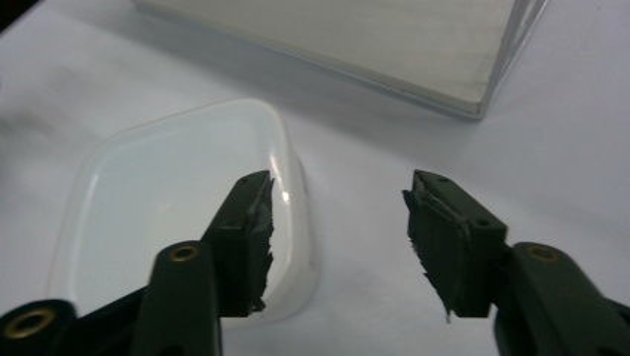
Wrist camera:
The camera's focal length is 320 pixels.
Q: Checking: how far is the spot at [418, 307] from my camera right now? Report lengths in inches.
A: 6.7 inches
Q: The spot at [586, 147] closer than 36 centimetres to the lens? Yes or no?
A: yes
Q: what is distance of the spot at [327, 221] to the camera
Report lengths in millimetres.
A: 204 millimetres
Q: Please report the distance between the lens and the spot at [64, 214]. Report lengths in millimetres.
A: 258 millimetres
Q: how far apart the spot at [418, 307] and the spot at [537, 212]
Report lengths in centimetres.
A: 8.4 centimetres
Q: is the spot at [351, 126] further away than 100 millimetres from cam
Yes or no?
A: yes
